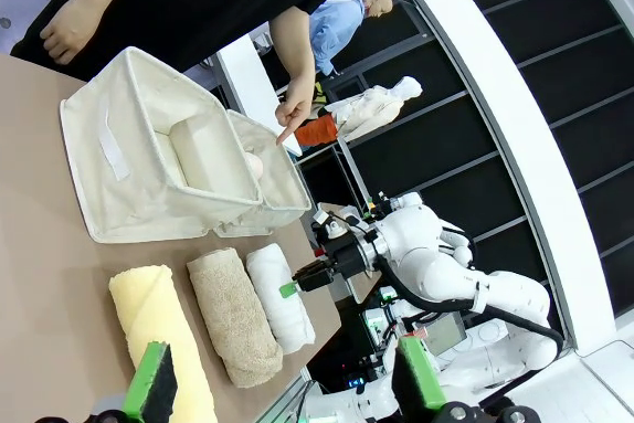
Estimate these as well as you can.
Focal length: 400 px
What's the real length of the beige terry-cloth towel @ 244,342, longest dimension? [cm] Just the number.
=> 20.4
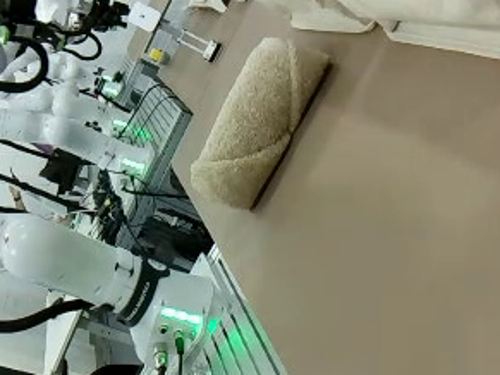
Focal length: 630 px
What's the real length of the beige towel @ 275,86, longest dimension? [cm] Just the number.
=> 20.4
